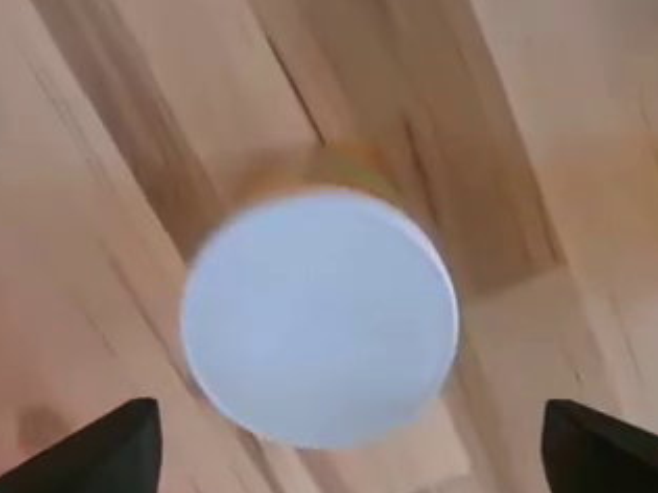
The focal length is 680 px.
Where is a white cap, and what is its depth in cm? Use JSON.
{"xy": [320, 303], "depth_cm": 10.7}
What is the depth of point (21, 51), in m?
0.16
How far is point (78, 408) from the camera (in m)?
0.19
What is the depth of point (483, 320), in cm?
17.8
